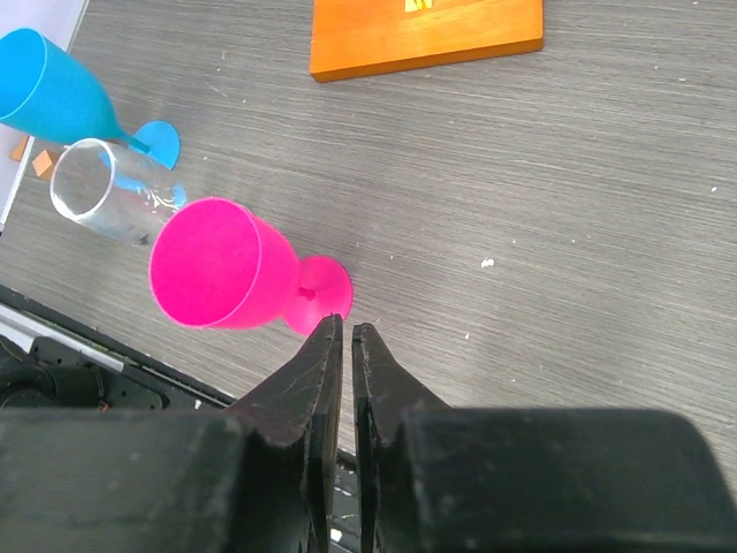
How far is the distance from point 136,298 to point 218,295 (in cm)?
22.3

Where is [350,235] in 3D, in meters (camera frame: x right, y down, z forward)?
(-0.017, -0.038, 0.458)

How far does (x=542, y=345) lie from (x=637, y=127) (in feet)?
0.613

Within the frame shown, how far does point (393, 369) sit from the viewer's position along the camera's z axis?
104mm

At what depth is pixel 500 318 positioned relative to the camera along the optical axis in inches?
15.94

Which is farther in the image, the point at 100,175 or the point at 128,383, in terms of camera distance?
the point at 128,383

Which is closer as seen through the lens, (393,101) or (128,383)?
(393,101)

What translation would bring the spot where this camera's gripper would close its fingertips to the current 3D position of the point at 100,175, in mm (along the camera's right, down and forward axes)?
(-188, -91, 206)

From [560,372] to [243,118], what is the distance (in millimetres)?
392

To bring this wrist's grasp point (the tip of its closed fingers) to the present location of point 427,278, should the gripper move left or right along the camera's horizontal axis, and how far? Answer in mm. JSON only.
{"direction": "right", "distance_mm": 58}

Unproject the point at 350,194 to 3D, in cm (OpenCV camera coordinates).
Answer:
(-1.7, -7.7, 46.5)

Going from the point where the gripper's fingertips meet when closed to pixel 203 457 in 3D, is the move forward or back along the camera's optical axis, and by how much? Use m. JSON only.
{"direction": "back", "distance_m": 0.116}

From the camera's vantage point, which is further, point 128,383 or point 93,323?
point 93,323

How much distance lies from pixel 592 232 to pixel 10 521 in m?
0.417

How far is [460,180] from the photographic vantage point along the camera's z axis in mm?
434

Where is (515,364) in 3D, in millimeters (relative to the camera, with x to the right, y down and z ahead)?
(116, 70, 396)

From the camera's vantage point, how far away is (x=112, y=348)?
0.530m

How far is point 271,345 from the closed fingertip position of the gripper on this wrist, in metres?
0.332

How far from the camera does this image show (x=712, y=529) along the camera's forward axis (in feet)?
0.101

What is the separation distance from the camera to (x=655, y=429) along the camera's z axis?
0.114 ft

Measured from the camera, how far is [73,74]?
41.3cm

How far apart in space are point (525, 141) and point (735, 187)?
6.05 inches

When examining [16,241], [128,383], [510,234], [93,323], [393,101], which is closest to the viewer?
[510,234]

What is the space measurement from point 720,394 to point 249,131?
46.6 cm

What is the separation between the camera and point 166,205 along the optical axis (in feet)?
1.242

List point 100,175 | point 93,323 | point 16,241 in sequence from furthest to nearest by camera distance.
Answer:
1. point 16,241
2. point 93,323
3. point 100,175

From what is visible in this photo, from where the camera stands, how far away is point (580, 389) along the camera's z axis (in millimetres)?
378
